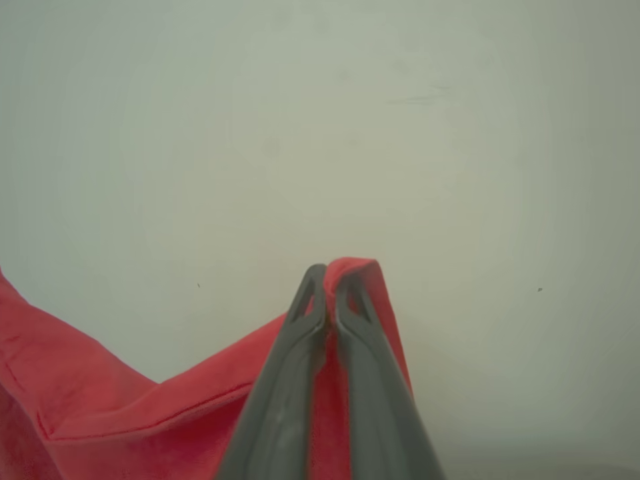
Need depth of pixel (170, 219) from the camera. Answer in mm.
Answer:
629 millimetres
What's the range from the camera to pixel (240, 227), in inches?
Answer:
23 inches
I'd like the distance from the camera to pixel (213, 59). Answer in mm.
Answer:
522 millimetres
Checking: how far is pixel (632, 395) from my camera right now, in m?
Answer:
0.46 metres
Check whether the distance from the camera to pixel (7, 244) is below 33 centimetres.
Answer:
No
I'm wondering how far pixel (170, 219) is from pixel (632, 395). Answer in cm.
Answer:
86 centimetres
